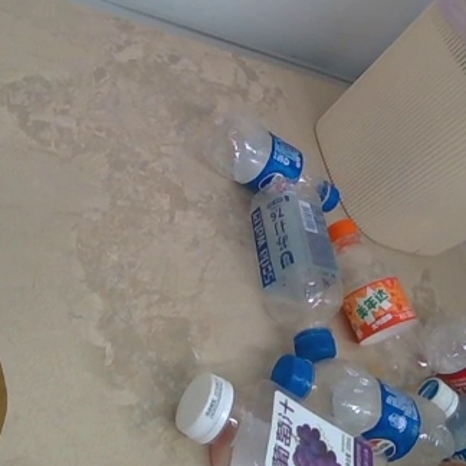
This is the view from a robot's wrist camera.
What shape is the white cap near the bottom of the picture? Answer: Round, like a short cylinder
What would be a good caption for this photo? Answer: Empty plastic drink bottles lie scattered on a worn beige floor beside a ribbed container.
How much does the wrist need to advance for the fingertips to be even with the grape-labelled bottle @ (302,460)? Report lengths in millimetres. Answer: 167
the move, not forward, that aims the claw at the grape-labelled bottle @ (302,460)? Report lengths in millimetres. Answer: 44 to the right / 260 down
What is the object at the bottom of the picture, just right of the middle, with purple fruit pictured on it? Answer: It is a plastic drink bottle with a white cap and grapes on its label.
